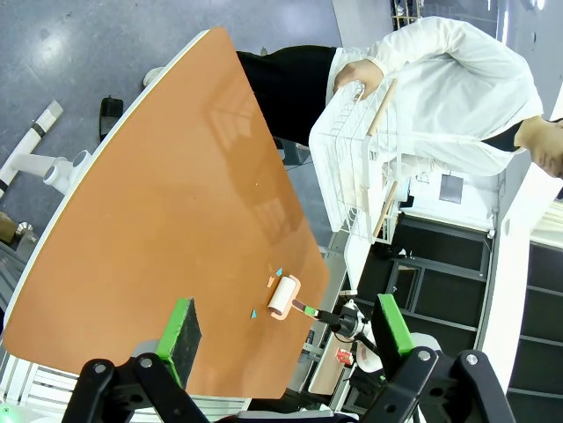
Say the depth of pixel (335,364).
~2.41 meters
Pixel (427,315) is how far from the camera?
~3.30 meters
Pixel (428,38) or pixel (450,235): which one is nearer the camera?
Pixel (428,38)
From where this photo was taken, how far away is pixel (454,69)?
~0.70 meters
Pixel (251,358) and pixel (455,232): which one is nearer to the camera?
Pixel (251,358)
